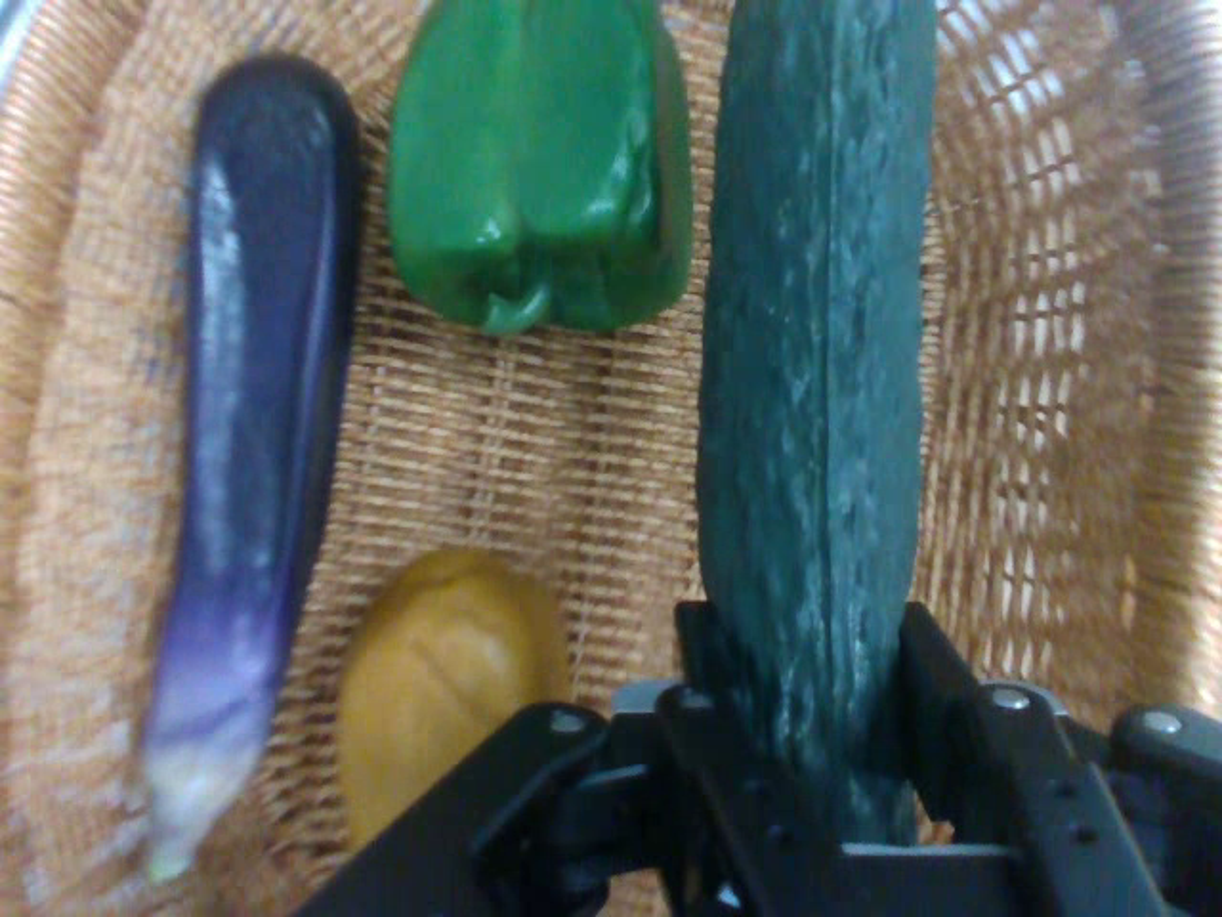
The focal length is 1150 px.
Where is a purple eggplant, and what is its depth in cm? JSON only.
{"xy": [273, 170], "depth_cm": 27.5}
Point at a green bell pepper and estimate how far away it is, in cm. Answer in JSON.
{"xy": [541, 180], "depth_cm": 24.6}
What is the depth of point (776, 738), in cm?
14.9
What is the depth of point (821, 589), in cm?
15.1
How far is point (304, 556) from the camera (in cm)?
28.6
